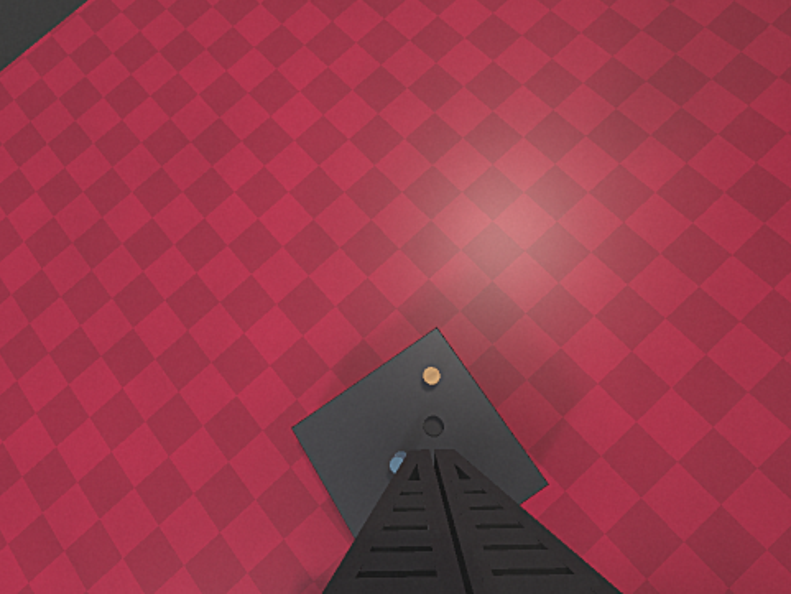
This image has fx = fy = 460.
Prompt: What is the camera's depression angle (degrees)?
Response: approximately 78 degrees

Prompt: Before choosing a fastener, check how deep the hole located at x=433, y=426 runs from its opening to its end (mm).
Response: approximately 5 mm

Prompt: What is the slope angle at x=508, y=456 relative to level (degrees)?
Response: approximately 0 degrees

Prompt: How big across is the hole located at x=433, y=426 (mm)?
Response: approximately 8 mm

